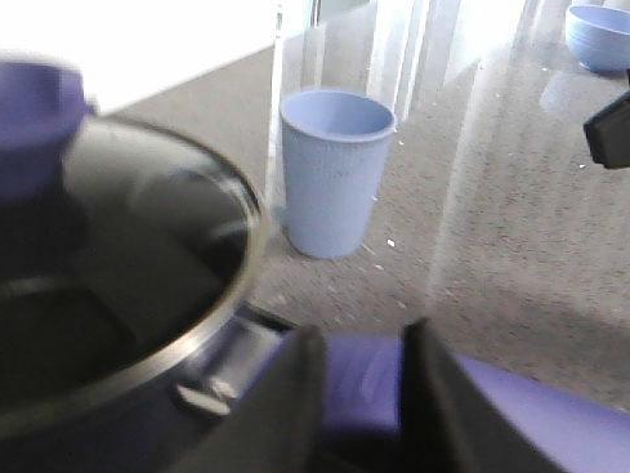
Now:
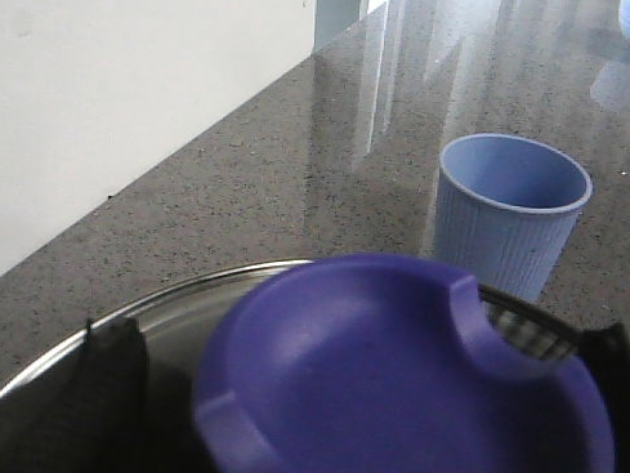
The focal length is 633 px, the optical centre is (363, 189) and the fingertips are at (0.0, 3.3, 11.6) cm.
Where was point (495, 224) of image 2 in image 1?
[308, 149]
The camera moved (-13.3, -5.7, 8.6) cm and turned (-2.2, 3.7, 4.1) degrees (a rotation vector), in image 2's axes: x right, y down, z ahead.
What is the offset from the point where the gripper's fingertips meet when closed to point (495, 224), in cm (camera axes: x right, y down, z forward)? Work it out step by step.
In image 1: (308, 149)
Lens distortion: small
Without the rotation = (308, 149) rotated by (2.2, -3.7, -4.1) degrees = (263, 130)
Disparity in x = 263 - 495 = -232 px
Pixels from centre = 263 - 363 = -100 px
Depth = (focal length * move right - pixels from centre * move ahead) / disparity = (633 * (-13.3) - (-100) * 8.6) / (-232) = (-8418.9 - (-860)) / (-232) = -7558.9 / (-232) = 32.6 cm
Right of the camera = (x - centre x) * depth / focal length = (495 - 363) * 32.6 / 633 = 6.8 cm
Down from the camera = (y - centre y) * depth / focal length = (224 - 189) * 32.6 / 633 = 1.8 cm
From the fingertips = (right, down, depth) - fingertips = (6.8, 1.8, 32.6) - (0.0, 3.3, 11.6) = (6.8, -1.5, 21.0) cm
Between the fingers? no
